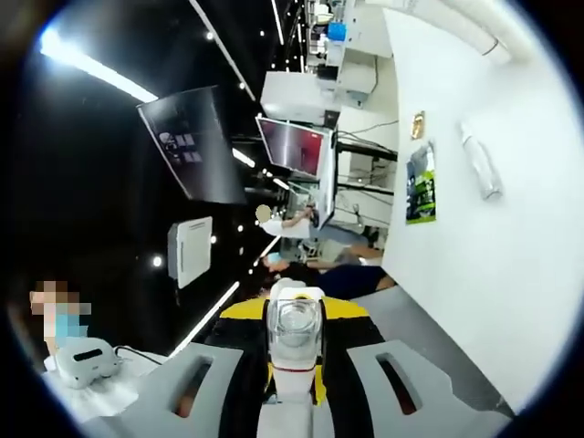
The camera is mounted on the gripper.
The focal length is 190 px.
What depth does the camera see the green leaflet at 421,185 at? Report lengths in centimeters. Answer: Depth: 31.8 cm.
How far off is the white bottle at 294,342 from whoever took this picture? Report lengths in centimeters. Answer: 9.0 cm, roughly.
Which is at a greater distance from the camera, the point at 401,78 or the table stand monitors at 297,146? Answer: The table stand monitors at 297,146, it's more distant.
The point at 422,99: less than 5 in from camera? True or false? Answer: False.
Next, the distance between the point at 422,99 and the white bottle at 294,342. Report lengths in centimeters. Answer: I'd say 47.8 cm.
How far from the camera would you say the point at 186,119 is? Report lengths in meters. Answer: It's roughly 0.516 m from the lens.
